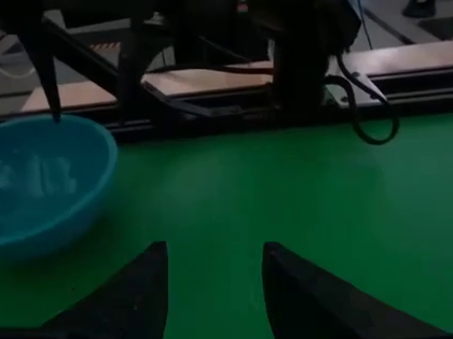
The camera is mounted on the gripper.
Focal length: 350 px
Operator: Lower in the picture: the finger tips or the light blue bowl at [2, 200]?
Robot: The finger tips are lower in the picture.
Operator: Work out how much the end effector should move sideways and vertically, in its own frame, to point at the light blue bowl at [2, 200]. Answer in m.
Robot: Move 0.162 m left and 0.053 m down.
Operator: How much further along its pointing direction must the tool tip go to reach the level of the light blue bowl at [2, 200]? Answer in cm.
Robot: The light blue bowl at [2, 200]: 18.1 cm.
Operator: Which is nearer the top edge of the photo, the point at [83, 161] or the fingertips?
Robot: The point at [83, 161] is nearer the top of the photo than the fingertips.
